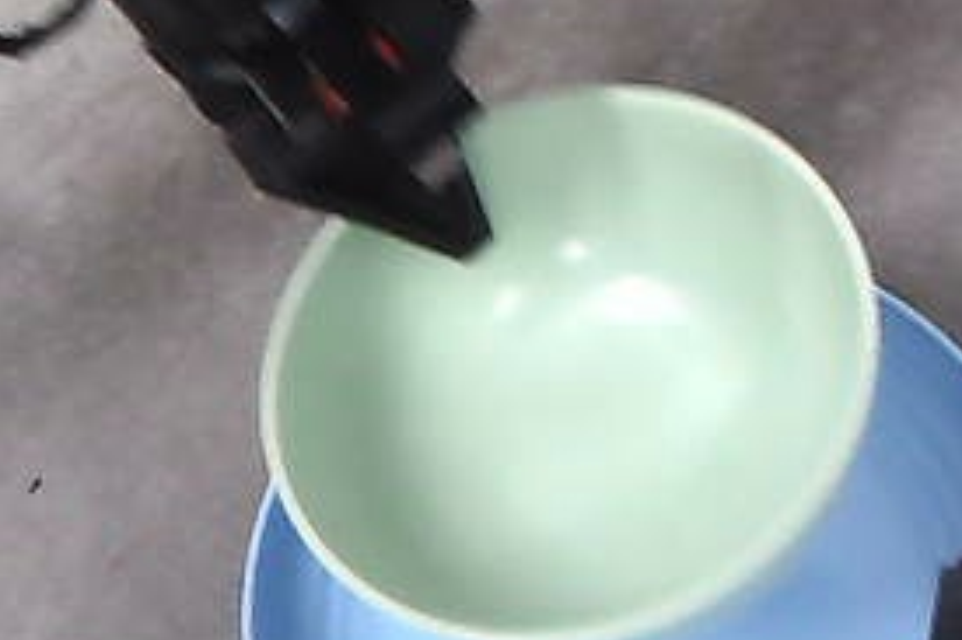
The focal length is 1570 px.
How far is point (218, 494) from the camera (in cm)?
46.4
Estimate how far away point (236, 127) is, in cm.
34.7
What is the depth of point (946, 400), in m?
0.397
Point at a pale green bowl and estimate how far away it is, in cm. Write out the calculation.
Position in the image: (554, 442)
Endpoints: (323, 558), (833, 195)
Size in pixels = sqrt((833 - 323)^2 + (558 - 195)^2) = 626 px
True size ≈ 13.7 cm
Depth = focal length * true size / size in pixels = 1570 * 13.7 / 626 = 34.4 cm
